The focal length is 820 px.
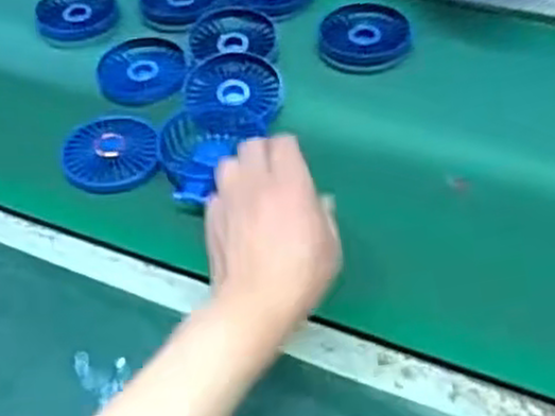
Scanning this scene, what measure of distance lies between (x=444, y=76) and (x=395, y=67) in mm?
45

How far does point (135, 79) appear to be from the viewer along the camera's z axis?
764 millimetres

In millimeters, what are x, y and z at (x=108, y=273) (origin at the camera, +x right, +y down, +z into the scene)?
(-128, 50, 604)

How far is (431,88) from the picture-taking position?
75.4 cm

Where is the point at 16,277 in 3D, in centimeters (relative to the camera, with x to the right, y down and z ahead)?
(-20.0, 5.3, 60.7)

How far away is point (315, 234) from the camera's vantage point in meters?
0.484

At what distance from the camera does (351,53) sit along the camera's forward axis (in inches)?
30.76

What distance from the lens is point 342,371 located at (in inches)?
21.16

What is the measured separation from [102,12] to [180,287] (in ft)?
1.241

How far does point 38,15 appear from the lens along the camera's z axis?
2.779ft

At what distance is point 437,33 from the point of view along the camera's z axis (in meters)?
0.799

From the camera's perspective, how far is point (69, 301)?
0.588m

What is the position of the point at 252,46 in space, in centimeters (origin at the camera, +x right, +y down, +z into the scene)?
(-2.6, -15.2, 78.9)

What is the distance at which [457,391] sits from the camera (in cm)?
53.3
